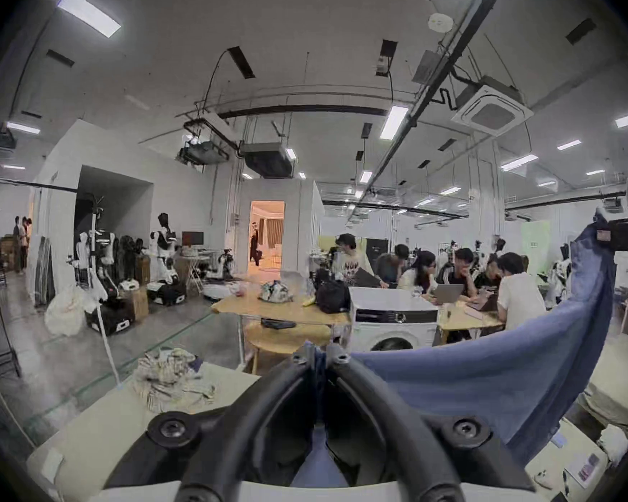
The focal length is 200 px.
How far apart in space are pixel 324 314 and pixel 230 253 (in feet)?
9.188

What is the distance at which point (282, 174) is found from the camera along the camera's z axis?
600.6cm

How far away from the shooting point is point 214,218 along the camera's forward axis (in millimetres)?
5585

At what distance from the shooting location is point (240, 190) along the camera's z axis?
6227 mm

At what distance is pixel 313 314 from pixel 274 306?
12.01 inches

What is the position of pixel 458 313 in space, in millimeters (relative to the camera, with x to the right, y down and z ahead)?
(1162, 498, 1333)

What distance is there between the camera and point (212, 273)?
338.2 centimetres

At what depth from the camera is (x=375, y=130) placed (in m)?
6.159

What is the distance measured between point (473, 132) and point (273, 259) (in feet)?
26.247

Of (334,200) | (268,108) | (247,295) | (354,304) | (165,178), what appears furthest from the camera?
(334,200)

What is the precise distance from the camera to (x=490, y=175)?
4703mm

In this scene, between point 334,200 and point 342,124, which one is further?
point 334,200

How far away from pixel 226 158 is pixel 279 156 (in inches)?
68.03

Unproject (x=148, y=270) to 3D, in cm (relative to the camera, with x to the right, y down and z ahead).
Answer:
(-367.3, 41.7, 359.3)

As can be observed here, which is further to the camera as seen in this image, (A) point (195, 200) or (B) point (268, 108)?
(A) point (195, 200)

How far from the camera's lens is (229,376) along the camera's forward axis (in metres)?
0.814

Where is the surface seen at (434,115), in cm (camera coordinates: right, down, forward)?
(354.8, -406.8, 454.0)

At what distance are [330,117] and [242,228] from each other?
14.872 ft

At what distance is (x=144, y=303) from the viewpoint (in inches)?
89.04

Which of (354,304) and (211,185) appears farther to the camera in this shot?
(211,185)

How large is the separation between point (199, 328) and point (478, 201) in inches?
301.61

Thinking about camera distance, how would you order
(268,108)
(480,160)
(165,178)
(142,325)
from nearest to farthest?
(142,325) < (268,108) < (165,178) < (480,160)

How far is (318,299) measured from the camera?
1520 mm
